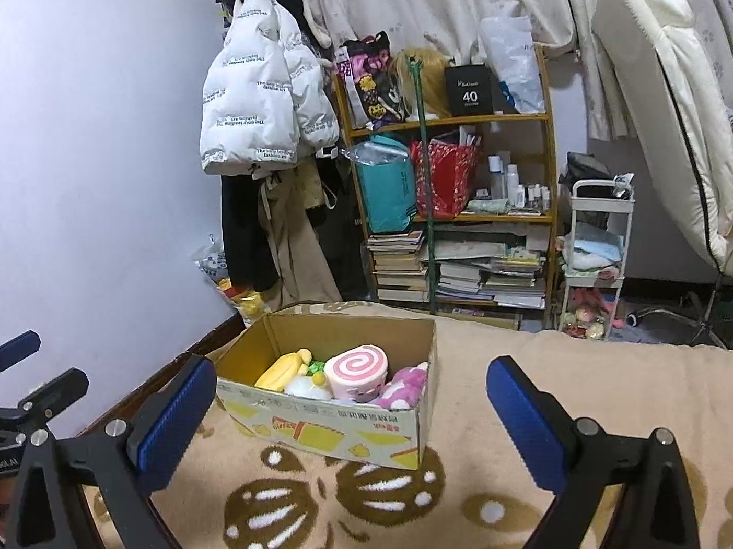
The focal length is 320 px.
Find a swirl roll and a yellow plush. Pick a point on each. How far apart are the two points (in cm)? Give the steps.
Swirl roll: at (357, 367), depth ≈ 36.8 cm
Yellow plush: at (284, 371), depth ≈ 38.5 cm
Difference across the image ≈ 9.2 cm
Depth difference = 38.5 - 36.8 = 1.7 cm
Straight-line distance = sqrt(difference across the image^2 + depth difference^2) = sqrt(9.2^2 + 1.7^2) = 9.4 cm
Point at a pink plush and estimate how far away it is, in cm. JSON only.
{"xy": [408, 384], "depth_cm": 33.7}
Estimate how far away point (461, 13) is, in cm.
79.9
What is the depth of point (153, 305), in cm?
108.6
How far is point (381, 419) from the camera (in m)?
0.265
